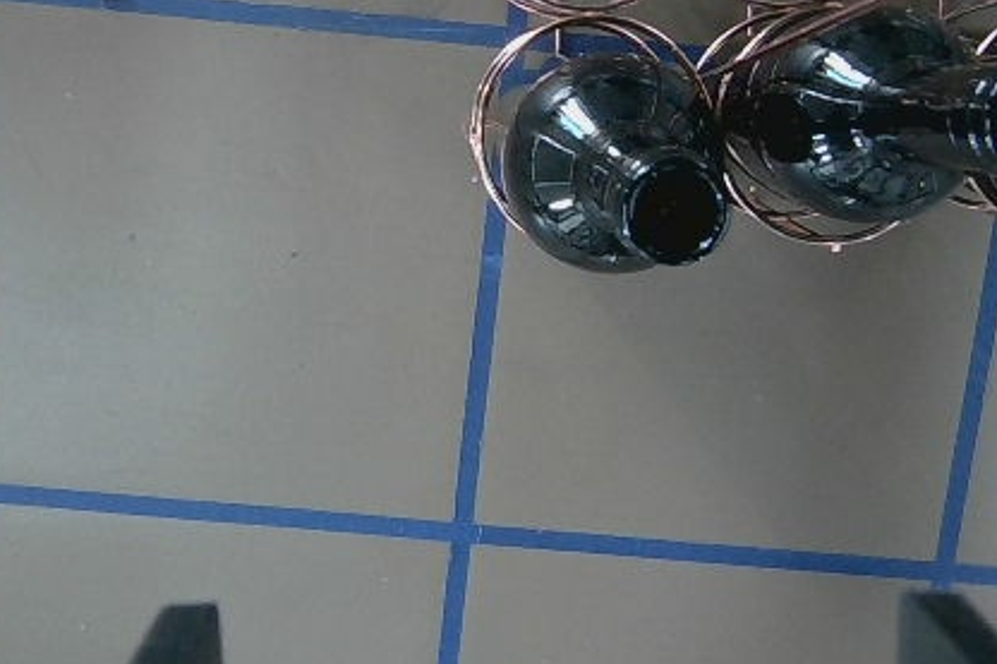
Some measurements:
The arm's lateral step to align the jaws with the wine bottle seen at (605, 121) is 0.029 m to the right.
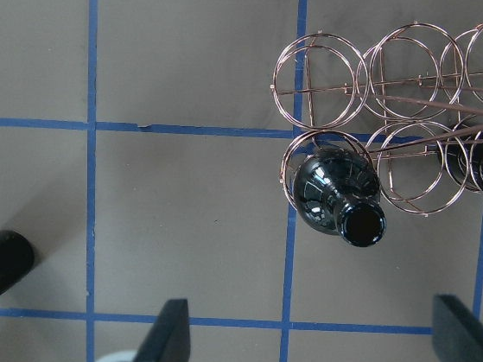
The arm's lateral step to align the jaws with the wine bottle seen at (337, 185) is 0.032 m to the right.
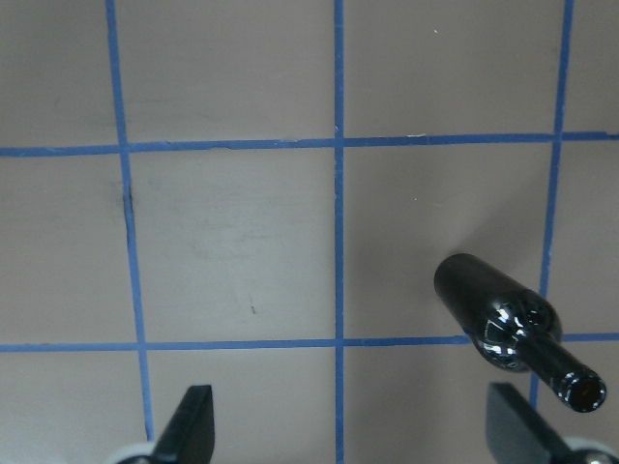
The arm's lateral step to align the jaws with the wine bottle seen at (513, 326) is 0.149 m to the right.
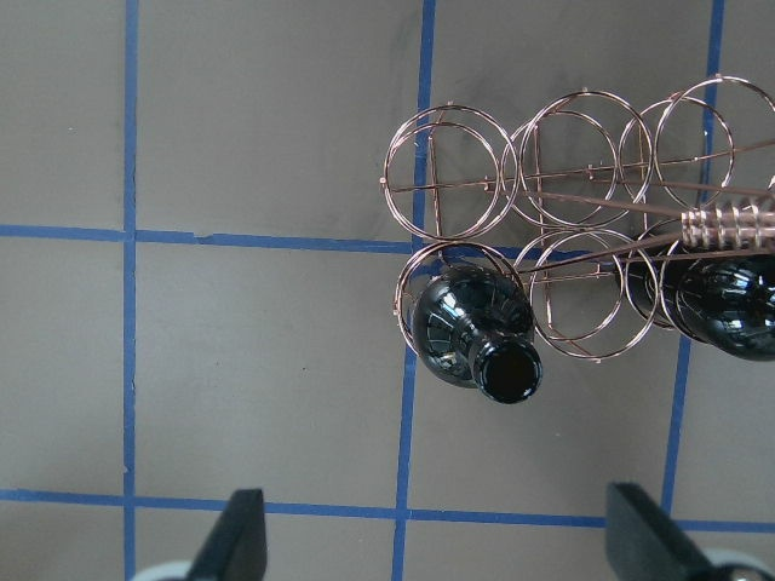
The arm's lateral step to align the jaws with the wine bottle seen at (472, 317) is 0.032 m to the right.
